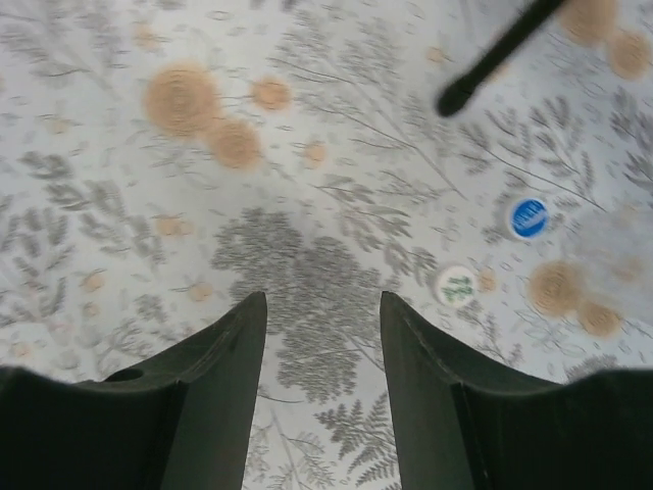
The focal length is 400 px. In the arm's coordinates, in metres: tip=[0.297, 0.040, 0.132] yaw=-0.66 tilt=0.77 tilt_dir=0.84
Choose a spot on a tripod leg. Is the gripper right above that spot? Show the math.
Tripod leg: pixel (459, 92)
Spot straight below the gripper: (313, 260)
Offset right in the picture ≈ 0.084 m
Offset up in the picture ≈ 0.102 m
Picture right, in the arm's axes = (cos(yaw), sin(yaw)) = (cos(-0.66), sin(-0.66)) = (0.790, -0.613)
Picture up, in the arm's axes = (-sin(yaw), cos(yaw)) = (0.613, 0.790)
Move = offset right × picture right + offset up × picture up = 0.084 × (0.790, -0.613) + 0.102 × (0.613, 0.790) = (0.129, 0.029) m
Goal = tip + move = (0.297, 0.040) + (0.129, 0.029) = (0.426, 0.069) m
Length of the move = √(0.129² + 0.029²) = 0.132 m
Lined up (within 0.02 m)? 0.132 ≥ 0.02, so no
